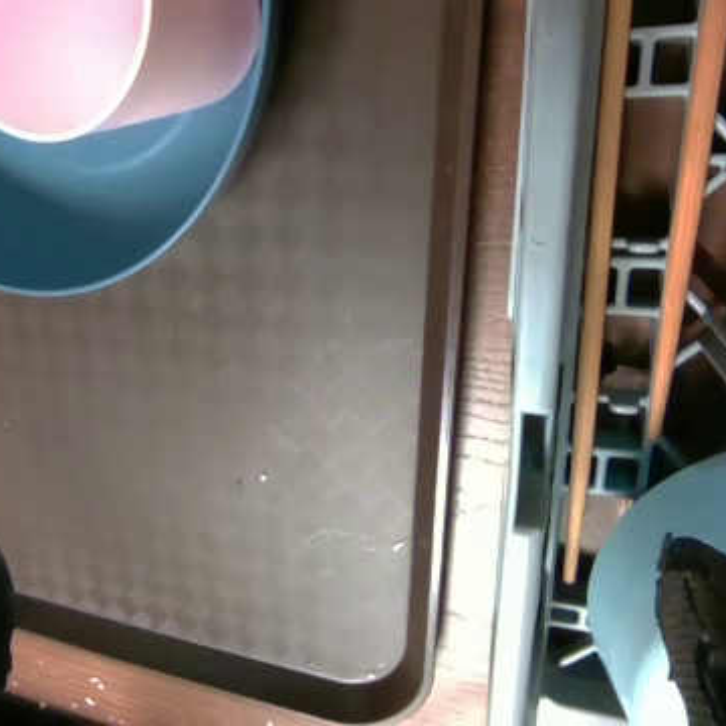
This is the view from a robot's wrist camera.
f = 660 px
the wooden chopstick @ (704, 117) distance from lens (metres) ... 0.171
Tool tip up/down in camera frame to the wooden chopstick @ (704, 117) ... up
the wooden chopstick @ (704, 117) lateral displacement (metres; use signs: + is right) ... 0.101
